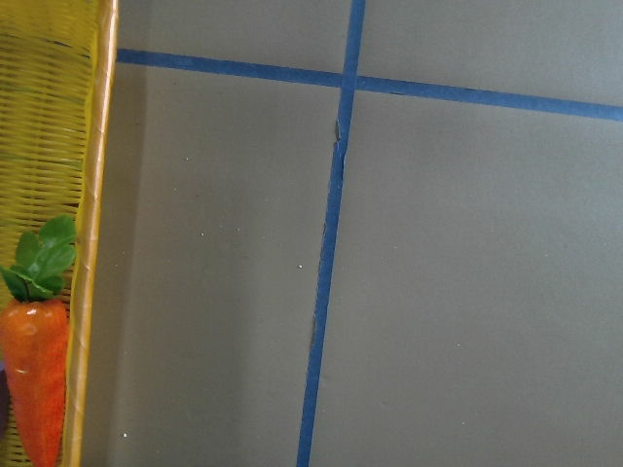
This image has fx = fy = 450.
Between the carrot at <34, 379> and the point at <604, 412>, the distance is 17 in.
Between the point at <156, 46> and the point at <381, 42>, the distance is 6 in.
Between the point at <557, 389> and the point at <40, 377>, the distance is 15 in.
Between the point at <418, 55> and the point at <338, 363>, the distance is 9 in.
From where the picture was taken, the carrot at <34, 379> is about 12 in away.
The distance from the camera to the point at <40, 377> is 12 in.
